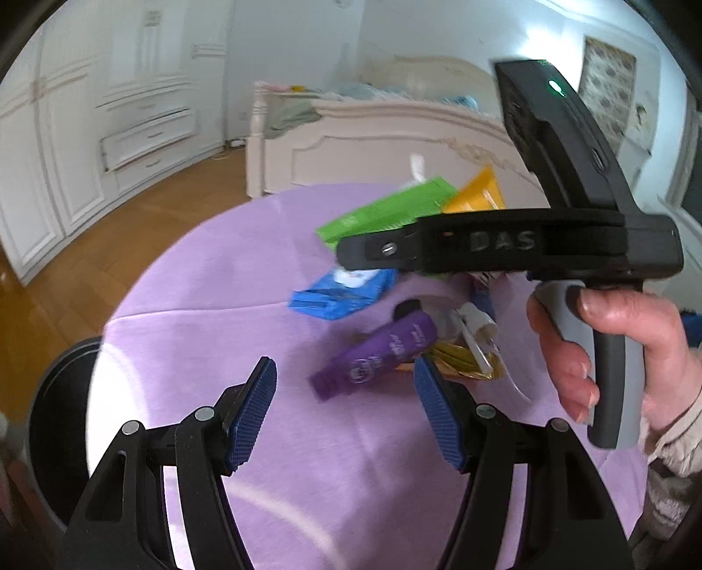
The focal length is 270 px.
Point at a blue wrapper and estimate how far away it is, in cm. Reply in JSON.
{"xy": [340, 293], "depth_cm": 19.0}
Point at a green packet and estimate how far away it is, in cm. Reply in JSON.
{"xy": [395, 210], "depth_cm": 25.4}
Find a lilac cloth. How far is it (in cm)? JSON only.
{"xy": [347, 482], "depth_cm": 11.2}
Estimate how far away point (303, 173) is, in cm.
112.8
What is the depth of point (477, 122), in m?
0.79
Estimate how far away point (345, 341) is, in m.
0.18
